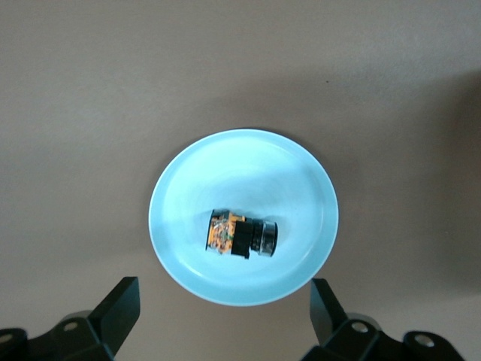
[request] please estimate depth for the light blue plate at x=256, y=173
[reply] Approximately 289 mm.
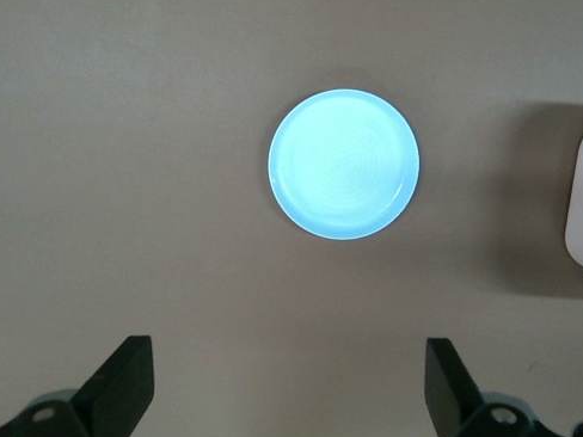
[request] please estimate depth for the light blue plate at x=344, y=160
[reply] Approximately 585 mm.
